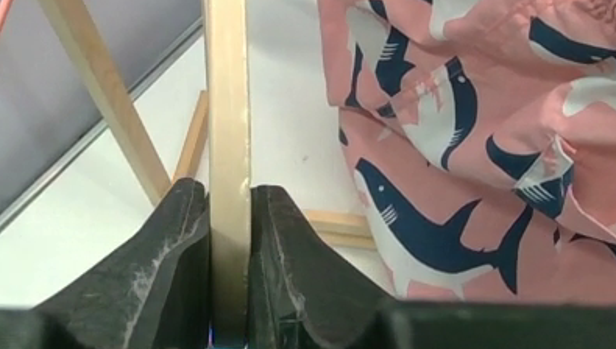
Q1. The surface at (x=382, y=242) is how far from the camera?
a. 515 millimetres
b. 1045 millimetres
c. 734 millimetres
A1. a.

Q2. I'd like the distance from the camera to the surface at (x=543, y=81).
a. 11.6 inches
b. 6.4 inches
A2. a.

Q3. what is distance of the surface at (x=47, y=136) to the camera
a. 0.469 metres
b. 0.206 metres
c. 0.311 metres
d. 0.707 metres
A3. d.

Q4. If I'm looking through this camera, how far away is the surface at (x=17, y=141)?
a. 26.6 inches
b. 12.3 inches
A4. a.

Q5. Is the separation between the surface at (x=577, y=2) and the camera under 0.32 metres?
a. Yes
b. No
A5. a.

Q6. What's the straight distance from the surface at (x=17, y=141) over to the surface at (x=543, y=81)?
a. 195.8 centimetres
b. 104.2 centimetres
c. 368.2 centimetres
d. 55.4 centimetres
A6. d.

